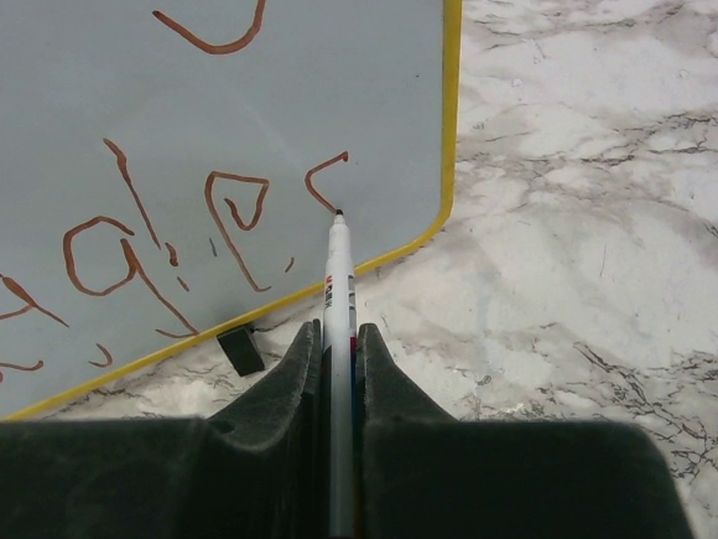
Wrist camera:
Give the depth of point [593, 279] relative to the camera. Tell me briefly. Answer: Around 25.1 cm.
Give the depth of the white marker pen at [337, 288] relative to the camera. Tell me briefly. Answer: Around 15.6 cm.
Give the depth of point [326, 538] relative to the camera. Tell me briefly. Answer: Around 8.7 cm.
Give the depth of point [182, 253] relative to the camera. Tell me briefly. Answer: Around 18.3 cm.
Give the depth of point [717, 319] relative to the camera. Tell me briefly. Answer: Around 24.2 cm.
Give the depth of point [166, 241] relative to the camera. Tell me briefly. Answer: Around 17.6 cm.
